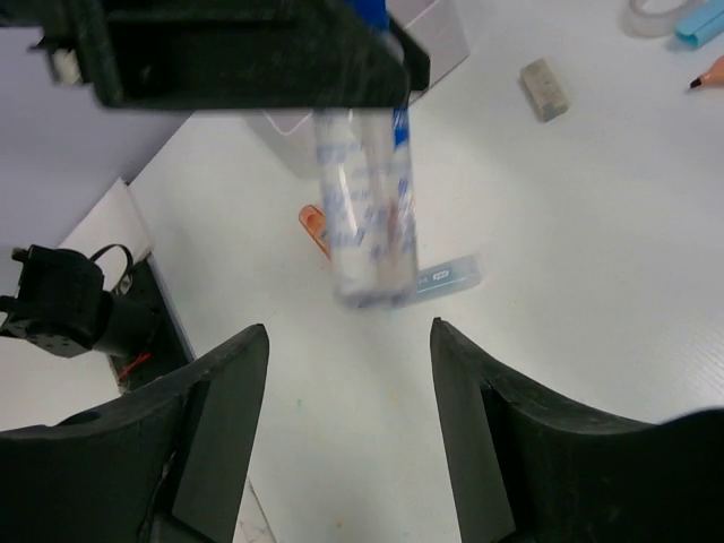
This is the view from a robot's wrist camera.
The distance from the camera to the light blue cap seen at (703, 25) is 31 centimetres.
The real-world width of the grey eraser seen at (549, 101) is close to 2 centimetres.
